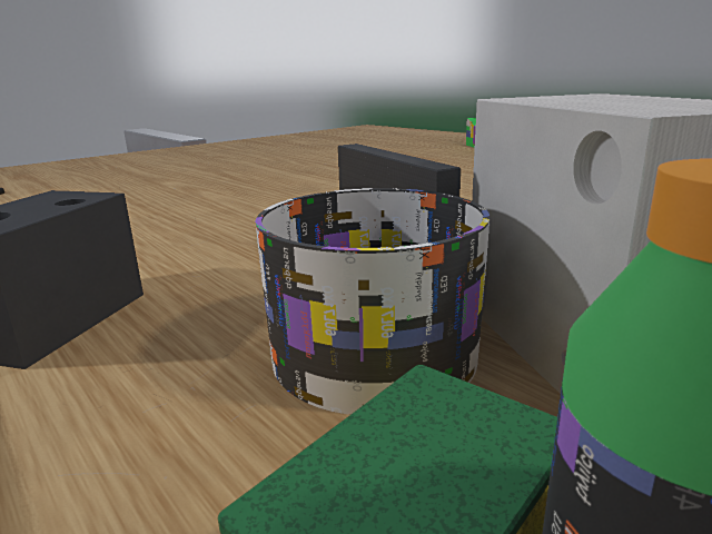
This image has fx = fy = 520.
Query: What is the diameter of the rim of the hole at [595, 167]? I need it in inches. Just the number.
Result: 1.1
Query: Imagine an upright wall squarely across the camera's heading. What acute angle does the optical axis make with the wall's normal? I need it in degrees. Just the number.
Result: 21
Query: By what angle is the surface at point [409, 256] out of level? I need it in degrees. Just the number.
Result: 89
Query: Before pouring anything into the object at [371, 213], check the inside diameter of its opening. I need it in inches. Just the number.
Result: 4.1
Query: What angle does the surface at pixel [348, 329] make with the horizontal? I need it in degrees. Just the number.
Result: 89
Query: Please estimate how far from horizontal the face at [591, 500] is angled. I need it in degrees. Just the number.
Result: 90
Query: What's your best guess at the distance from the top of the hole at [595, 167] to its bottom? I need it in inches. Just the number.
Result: 0.3
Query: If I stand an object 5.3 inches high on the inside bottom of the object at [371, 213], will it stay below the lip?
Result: no
